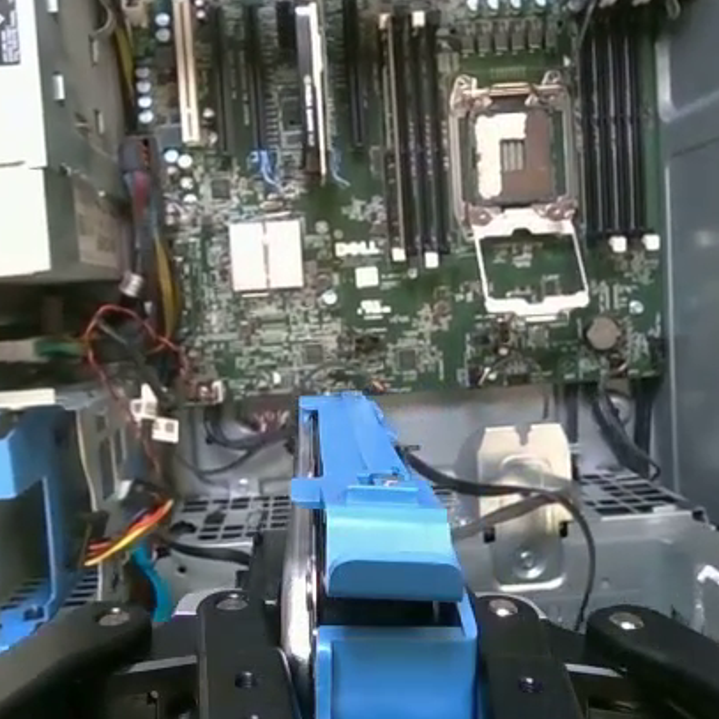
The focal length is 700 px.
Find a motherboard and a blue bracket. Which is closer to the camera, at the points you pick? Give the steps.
Motherboard: at (400, 117), depth ~ 43.8 cm
Blue bracket: at (6, 453), depth ~ 31.2 cm
Comparison: 31.2 < 43.8
Closer to the camera: blue bracket
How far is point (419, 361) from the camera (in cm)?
45.2
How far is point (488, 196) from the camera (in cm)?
43.9
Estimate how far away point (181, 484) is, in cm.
46.8
